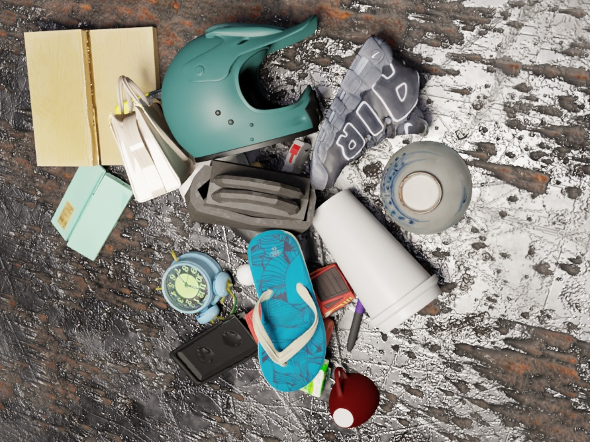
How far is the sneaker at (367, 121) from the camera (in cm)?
92.4
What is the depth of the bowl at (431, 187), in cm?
95.5
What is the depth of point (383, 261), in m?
0.918
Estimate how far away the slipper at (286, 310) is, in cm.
98.3
